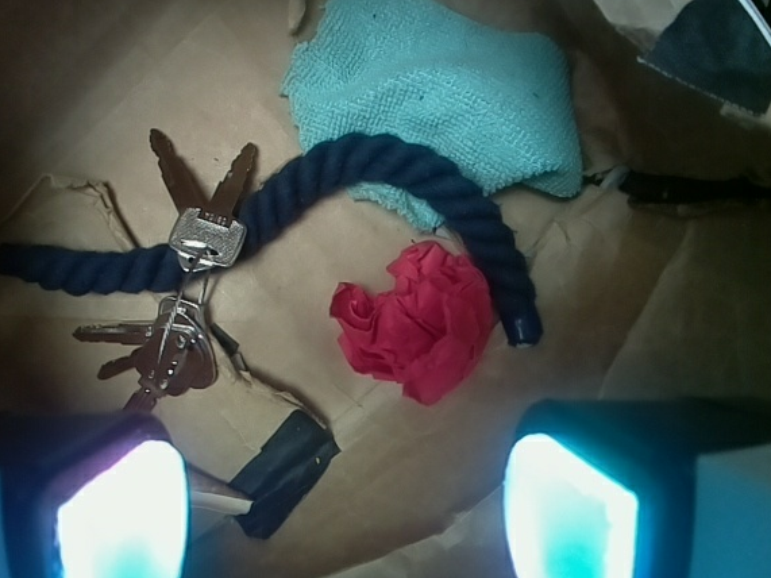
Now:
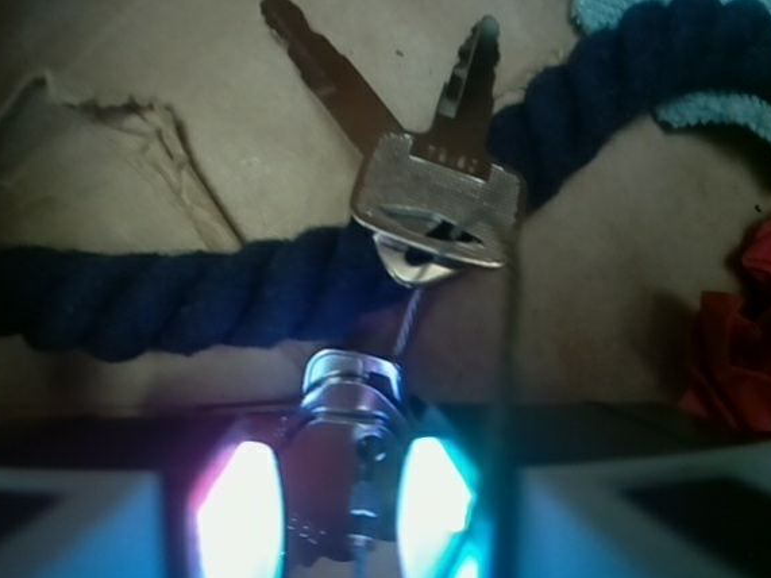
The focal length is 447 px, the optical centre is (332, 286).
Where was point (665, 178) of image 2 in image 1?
[353, 224]
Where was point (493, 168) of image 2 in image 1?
[233, 222]
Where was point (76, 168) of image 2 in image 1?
[64, 209]
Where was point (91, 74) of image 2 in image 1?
[72, 166]
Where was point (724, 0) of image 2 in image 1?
[371, 135]
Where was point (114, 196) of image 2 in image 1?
[81, 223]
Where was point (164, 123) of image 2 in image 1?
[103, 192]
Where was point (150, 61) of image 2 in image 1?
[99, 160]
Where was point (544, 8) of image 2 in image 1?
[289, 137]
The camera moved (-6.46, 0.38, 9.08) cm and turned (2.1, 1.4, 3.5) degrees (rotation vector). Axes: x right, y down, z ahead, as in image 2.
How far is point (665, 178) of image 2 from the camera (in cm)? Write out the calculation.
Match in image 1: (353, 224)
Lens distortion: too large to triangulate
Depth ~ 8.6 cm
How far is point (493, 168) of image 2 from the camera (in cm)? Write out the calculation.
Match in image 1: (233, 222)
Lens distortion: small
Corrected for the turn = (233, 222) rotated by (-2.1, -1.4, -3.5) degrees = (219, 245)
Disparity in x = 219 - 493 = -274 px
Pixels from centre = 219 - 332 = -113 px
Depth = (focal length * move right - pixels from centre * move ahead) / disparity = (447 * (-6.46) - (-113) * 9.08) / (-274) = (-2887.62 - (-1026.04)) / (-274) = -1861.58 / (-274) = 6.8 cm
